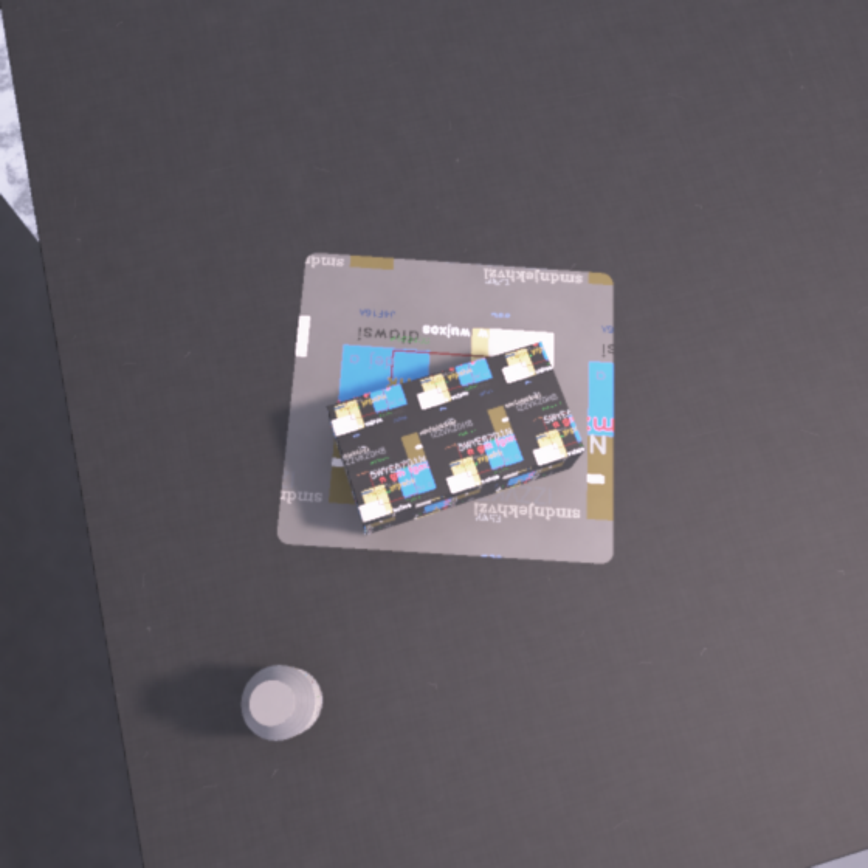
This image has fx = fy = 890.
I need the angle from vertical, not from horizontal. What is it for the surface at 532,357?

about 90 deg

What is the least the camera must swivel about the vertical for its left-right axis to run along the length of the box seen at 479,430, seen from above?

about 19 deg

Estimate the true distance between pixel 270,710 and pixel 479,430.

about 26.8 cm

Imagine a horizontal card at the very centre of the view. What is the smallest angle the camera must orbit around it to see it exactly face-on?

about 16 deg

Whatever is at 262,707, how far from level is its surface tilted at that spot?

about 0 deg

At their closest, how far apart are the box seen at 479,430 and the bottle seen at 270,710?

about 12.1 cm

